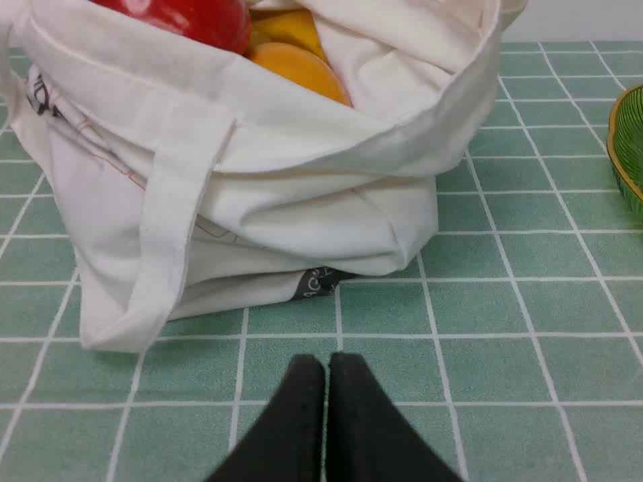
1. Is the bag at x=258, y=201 at less than 20 cm from the camera? (Y/N)
N
2. How far would I have to move to get from point x=226, y=377 to point x=311, y=270 in a straight line in centimeters?
6.7 cm
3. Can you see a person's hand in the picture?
No, there's no person's hand in view.
4. Estimate how far from the lens point x=33, y=172 is. Give it in centimeters.
40.4 cm
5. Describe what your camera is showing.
A white cloth bag with red and orange-yellow items in it sits on a green surface with a white grid, with part of a green object at the right edge and dark gripper fingers at the bottom.
6. Find the real distance, not the image one, between the bag at x=258, y=201 and point x=406, y=301. Give it in centimeters.
11.7 cm
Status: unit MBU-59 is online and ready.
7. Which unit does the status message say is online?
MBU-59
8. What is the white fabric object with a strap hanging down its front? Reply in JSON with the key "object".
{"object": "tote bag"}
